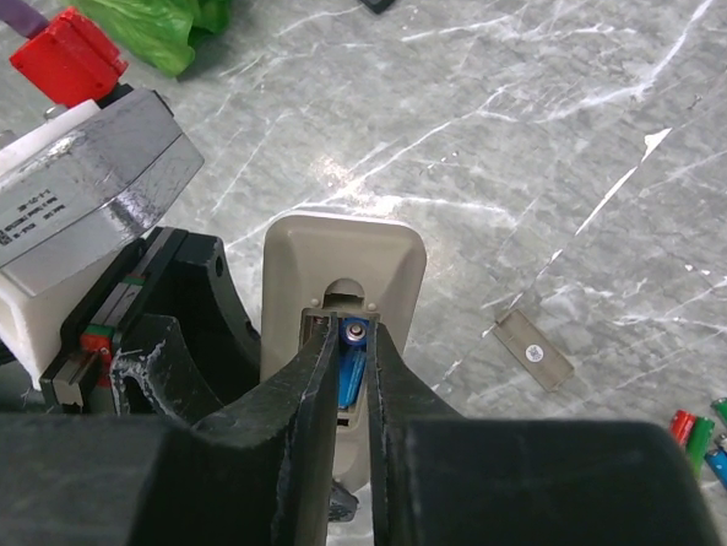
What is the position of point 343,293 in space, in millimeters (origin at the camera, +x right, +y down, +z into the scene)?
(-6, 6, 146)

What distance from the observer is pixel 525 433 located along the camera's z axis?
0.033 metres

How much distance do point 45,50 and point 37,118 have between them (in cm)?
36.7

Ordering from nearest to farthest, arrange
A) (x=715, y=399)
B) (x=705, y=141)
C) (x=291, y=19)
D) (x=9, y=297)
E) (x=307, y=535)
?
(x=307, y=535) → (x=9, y=297) → (x=715, y=399) → (x=705, y=141) → (x=291, y=19)

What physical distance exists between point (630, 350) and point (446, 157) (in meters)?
0.181

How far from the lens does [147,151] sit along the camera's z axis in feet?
0.353

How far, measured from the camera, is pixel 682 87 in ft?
1.090

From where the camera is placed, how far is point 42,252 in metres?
0.102

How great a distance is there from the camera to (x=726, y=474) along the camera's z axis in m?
0.286

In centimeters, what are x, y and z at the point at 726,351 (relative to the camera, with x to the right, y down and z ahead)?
(23.3, 5.0, 30.3)

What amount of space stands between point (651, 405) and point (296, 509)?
12.05 inches

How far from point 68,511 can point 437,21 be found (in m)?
0.405

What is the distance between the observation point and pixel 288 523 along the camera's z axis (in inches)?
2.77

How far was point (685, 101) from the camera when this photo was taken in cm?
33.0

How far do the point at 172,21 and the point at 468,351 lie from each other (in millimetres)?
314

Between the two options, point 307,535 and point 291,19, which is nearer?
point 307,535

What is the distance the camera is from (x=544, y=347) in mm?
319

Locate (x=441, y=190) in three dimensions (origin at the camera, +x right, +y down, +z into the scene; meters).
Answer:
(0.057, -0.059, 0.348)

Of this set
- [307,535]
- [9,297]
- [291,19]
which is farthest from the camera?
[291,19]

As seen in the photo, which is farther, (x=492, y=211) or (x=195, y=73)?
(x=195, y=73)

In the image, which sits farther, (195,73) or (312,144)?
(195,73)

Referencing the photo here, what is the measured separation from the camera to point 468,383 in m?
0.325

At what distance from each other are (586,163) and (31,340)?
33.5 centimetres
